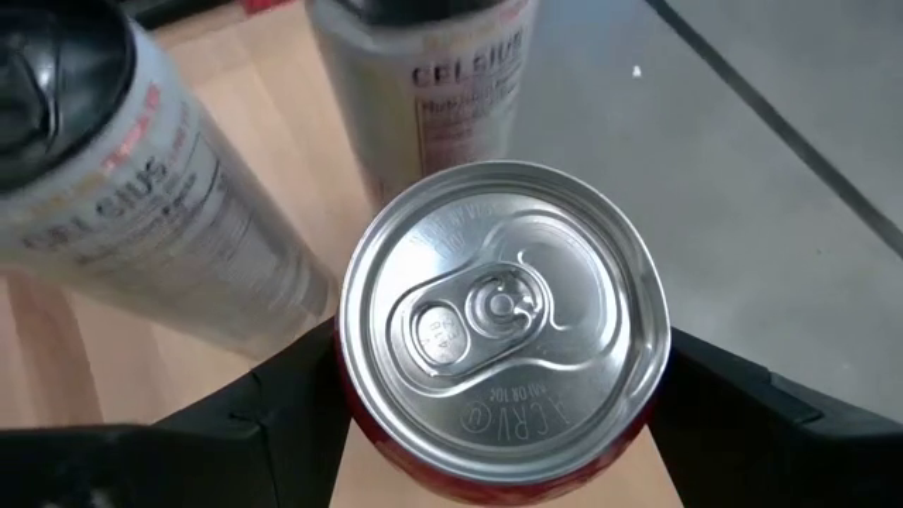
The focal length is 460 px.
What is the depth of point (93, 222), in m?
0.090
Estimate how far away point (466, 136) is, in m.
0.127
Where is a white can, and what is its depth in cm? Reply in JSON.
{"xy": [428, 69], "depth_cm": 10.1}
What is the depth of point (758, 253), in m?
1.357
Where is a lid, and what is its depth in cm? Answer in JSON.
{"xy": [67, 51], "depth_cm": 8.7}
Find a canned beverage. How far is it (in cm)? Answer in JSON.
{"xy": [505, 332], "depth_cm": 8.2}
